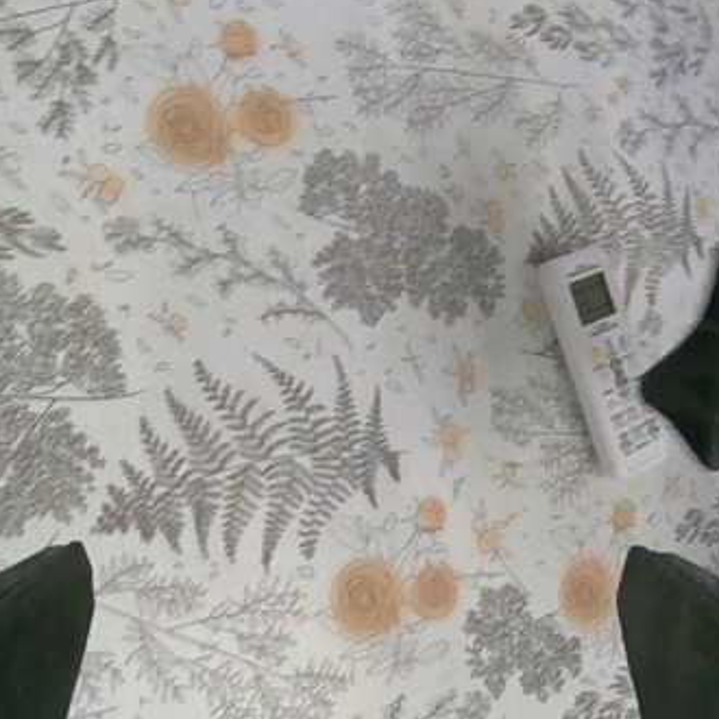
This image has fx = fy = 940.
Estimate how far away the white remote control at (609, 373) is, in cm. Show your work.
True size ≈ 12.8 cm
Opposite edges: (570, 256), (641, 469)
Size in the image = √((641 - 570)² + (469 - 256)²) = 225 px
Depth = focal length · true size / size in the image = 940 · 12.8 / 225 = 53.5 cm
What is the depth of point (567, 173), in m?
0.558
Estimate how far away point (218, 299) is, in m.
0.432
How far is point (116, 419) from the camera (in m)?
0.403
